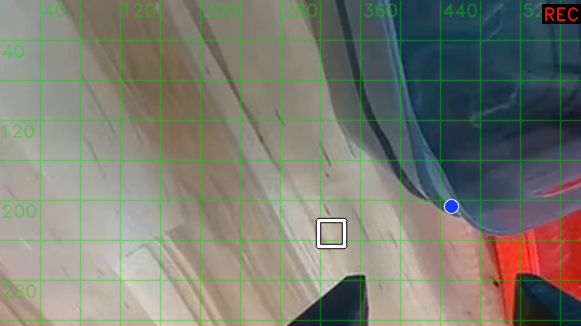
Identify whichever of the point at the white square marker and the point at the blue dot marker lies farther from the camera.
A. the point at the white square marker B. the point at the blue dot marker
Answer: A
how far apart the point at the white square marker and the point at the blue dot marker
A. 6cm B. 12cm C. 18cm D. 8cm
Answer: B
